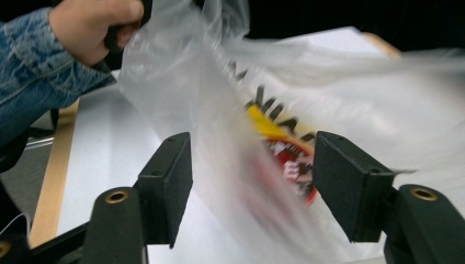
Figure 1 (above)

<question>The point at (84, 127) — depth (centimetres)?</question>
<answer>Close to 31.5 centimeters.</answer>
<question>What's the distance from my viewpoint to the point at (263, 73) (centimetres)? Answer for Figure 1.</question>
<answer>Around 37.4 centimeters.</answer>
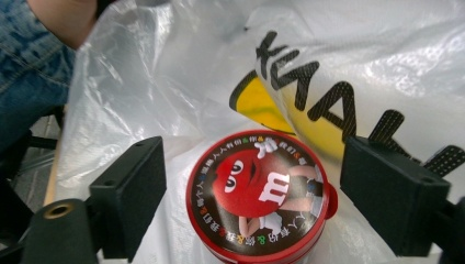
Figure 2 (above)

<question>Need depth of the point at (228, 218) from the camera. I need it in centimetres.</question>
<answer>It's roughly 10.2 centimeters from the lens.</answer>
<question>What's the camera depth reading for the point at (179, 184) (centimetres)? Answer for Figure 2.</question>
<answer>It's roughly 19.7 centimeters from the lens.</answer>
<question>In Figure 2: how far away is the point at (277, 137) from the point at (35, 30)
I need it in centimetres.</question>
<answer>Around 24.7 centimeters.</answer>
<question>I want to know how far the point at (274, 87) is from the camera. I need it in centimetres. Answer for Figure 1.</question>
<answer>Looks like 35.3 centimeters.</answer>
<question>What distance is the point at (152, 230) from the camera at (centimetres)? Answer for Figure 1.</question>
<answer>It's roughly 7.1 centimeters from the lens.</answer>
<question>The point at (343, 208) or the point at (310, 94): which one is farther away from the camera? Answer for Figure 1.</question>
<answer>The point at (310, 94), I'd say.</answer>
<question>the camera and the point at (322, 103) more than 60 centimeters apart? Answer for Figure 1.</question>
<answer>No.</answer>
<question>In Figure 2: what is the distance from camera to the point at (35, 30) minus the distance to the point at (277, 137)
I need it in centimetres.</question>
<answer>I'd say 10.1 centimeters.</answer>
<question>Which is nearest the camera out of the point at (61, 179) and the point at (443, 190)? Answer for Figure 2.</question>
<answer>the point at (443, 190)</answer>
